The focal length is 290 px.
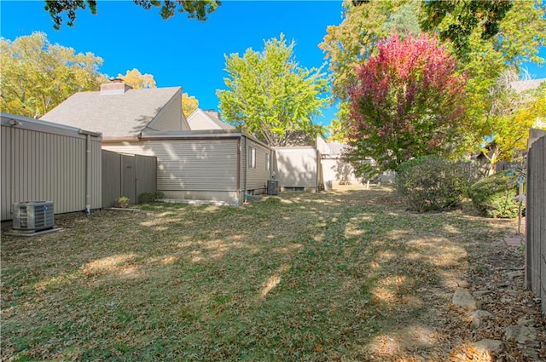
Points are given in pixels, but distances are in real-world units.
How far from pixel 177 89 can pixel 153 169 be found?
272 inches

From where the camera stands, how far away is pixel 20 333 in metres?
2.54

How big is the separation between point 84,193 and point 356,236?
7.86 m

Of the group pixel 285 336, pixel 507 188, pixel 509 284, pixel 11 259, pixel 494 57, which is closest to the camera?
pixel 285 336

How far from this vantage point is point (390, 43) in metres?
11.8

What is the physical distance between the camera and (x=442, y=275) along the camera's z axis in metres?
3.74

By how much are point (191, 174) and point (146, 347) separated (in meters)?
10.1

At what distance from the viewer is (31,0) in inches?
342

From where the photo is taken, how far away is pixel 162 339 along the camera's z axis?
2.43 meters

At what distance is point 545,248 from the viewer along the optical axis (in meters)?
2.42

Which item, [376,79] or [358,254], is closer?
[358,254]

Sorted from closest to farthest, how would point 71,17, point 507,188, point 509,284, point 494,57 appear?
point 509,284 → point 71,17 → point 507,188 → point 494,57

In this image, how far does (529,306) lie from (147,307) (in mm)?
3705

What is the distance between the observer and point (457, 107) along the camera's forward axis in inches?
441

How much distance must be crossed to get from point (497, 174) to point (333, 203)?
18.5ft

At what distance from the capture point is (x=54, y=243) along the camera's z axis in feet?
18.2

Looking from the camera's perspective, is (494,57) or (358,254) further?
(494,57)

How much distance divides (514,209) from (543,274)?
615 cm

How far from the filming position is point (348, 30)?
19.5 metres

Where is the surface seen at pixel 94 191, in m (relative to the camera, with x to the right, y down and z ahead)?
(-5.56, 0.32, 8.92)

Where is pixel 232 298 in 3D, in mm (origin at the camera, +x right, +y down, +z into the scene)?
(-452, 1313, 3197)

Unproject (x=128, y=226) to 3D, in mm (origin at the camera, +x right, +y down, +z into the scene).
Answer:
(-3572, 1138, 7082)

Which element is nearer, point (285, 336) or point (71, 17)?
point (285, 336)
